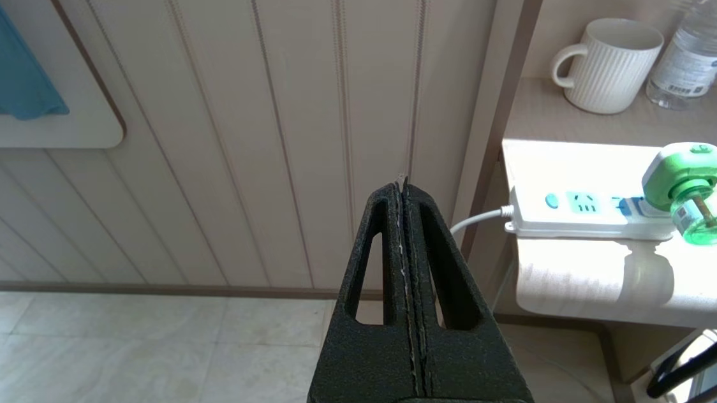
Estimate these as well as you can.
What's the depth of the table at column 592, row 277 in this frame?
40.3 centimetres
I'd like to know which is nearer the camera: the spot at pixel column 57, row 271 or the power strip at column 585, row 213.
the power strip at column 585, row 213
Distance of the spot at pixel column 53, row 234 from the lens?
110.1 centimetres
the depth at the spot at pixel column 176, row 393?
106.9 centimetres
Tell me how far into the scene the spot at pixel column 238, row 303 sits, measured from the camera.
121.8 centimetres
